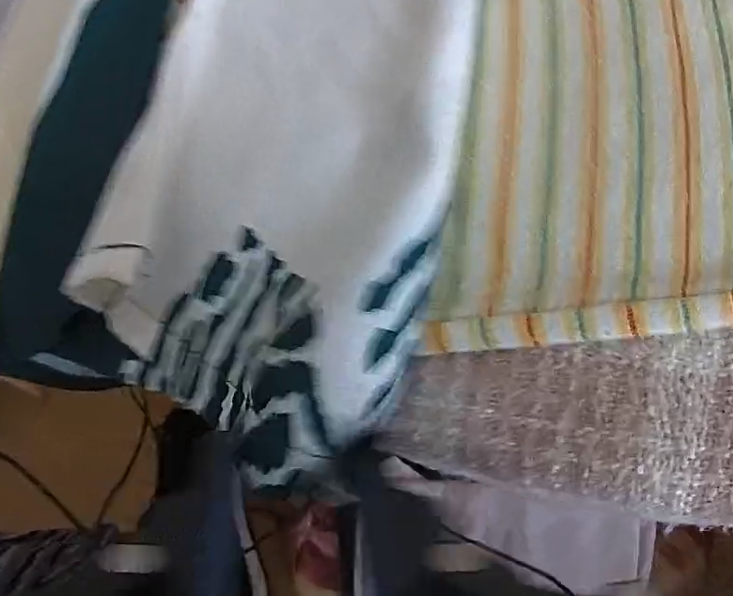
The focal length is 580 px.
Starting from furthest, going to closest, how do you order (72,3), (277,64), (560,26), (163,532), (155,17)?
1. (72,3)
2. (155,17)
3. (277,64)
4. (560,26)
5. (163,532)

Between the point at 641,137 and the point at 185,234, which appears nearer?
the point at 641,137

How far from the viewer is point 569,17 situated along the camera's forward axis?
0.350ft

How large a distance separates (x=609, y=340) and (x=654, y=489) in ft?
0.090

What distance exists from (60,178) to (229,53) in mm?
114

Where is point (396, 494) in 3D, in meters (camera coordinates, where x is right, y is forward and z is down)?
(0.006, 0.100, 0.035)

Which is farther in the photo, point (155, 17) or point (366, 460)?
point (155, 17)

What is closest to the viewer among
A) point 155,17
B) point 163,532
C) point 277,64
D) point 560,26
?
point 163,532

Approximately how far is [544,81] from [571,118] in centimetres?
1.1

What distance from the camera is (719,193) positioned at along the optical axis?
0.278ft

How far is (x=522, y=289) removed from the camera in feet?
0.343

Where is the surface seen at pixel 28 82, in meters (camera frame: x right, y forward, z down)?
(-0.217, 0.311, -0.144)

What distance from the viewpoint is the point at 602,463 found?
93mm

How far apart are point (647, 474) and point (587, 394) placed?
18mm

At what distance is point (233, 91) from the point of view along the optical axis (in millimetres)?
146

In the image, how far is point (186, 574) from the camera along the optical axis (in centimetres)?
7.7

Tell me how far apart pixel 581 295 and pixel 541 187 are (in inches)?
0.89

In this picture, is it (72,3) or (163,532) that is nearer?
(163,532)

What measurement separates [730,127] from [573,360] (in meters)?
0.052

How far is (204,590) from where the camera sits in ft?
0.248

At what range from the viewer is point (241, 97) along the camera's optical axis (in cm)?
14.4

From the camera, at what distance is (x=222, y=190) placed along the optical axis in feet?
0.464

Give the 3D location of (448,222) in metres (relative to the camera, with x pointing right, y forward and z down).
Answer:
(0.017, 0.117, -0.015)
